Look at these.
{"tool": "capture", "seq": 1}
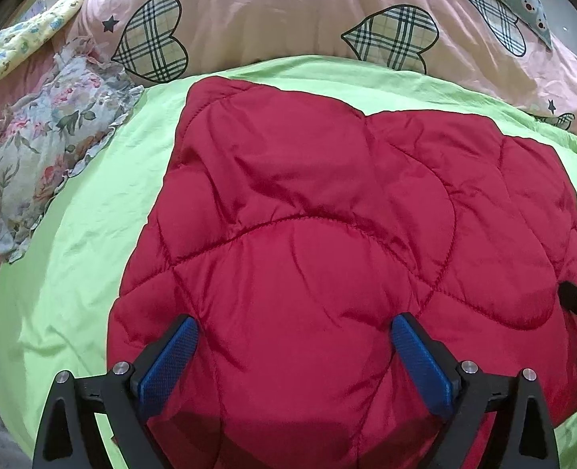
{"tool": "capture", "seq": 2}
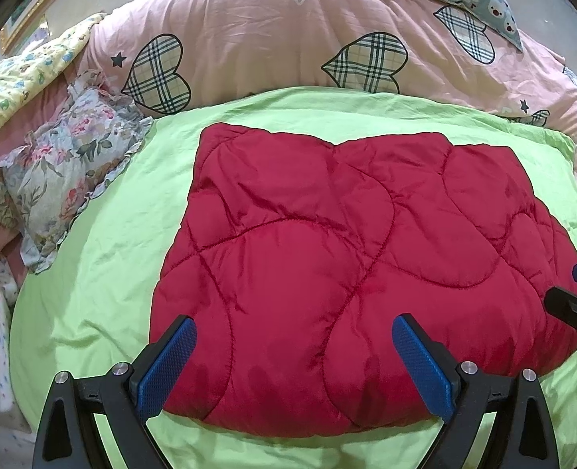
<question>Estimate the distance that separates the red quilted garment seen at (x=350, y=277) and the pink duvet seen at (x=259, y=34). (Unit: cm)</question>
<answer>49.7</answer>
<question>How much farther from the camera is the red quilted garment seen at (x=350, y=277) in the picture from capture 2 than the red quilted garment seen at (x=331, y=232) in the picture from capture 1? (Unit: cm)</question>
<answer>5.2</answer>
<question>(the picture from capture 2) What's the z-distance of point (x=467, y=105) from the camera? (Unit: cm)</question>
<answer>45.8</answer>
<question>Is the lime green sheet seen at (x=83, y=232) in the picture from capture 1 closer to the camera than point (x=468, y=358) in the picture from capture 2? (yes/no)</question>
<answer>No.</answer>
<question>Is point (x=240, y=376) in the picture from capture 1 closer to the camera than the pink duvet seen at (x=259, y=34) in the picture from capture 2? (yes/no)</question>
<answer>Yes.</answer>
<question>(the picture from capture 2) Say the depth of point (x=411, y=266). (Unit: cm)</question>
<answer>17.3</answer>
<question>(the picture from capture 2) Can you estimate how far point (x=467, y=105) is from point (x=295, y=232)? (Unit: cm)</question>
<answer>62.0</answer>
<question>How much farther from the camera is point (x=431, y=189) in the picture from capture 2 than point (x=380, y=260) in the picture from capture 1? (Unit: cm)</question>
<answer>9.6</answer>
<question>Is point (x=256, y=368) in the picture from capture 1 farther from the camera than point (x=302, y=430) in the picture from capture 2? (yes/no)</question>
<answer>No.</answer>
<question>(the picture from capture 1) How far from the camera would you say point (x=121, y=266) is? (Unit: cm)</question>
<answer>22.7</answer>
